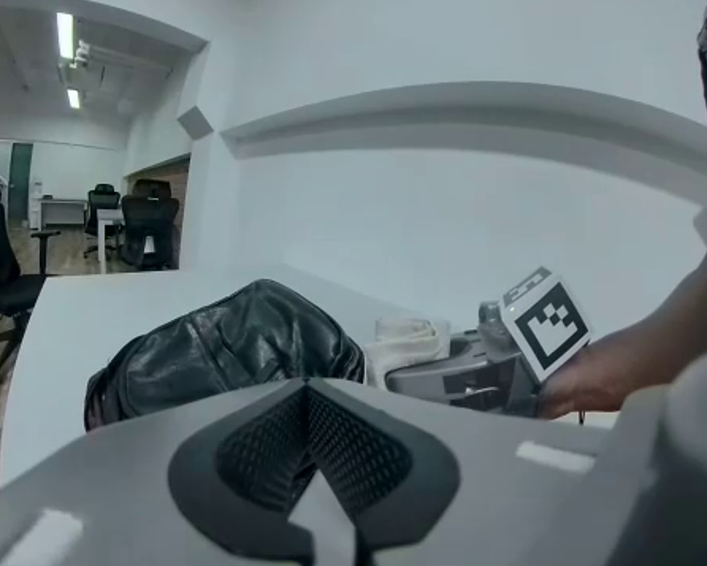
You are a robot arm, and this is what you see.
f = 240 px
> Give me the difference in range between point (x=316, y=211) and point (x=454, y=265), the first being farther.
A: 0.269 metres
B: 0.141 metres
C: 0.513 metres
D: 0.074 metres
A
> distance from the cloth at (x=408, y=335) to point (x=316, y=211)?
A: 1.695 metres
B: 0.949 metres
B
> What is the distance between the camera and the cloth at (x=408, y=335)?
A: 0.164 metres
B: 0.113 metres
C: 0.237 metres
C
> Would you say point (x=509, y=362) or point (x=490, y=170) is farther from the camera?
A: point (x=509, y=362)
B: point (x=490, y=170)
B
